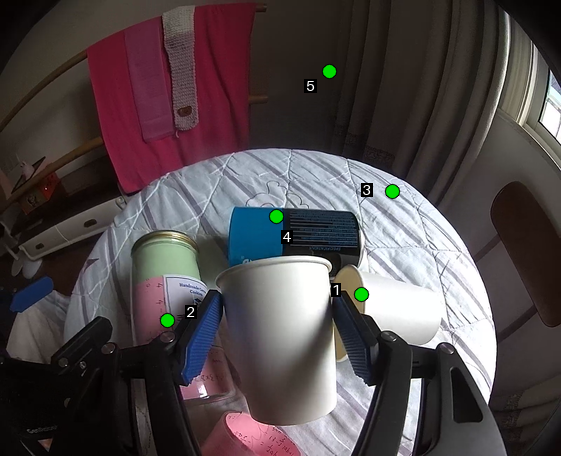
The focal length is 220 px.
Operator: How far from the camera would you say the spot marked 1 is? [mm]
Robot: 125 millimeters.
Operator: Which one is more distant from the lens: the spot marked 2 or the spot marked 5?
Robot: The spot marked 5.
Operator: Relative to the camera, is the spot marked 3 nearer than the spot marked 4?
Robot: No.
